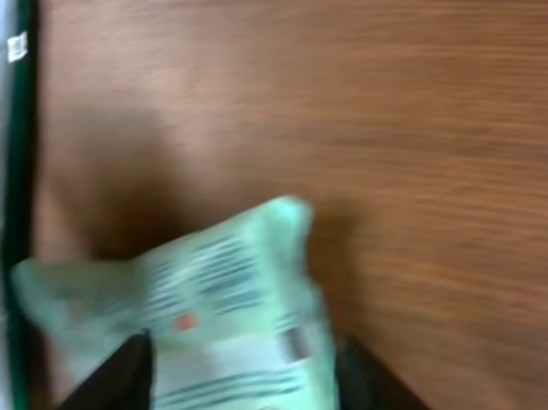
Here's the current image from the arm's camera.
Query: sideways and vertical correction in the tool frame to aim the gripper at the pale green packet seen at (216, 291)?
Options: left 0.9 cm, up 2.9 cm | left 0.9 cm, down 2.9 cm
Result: left 0.9 cm, down 2.9 cm
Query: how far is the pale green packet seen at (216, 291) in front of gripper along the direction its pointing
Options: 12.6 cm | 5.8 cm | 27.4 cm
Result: 5.8 cm
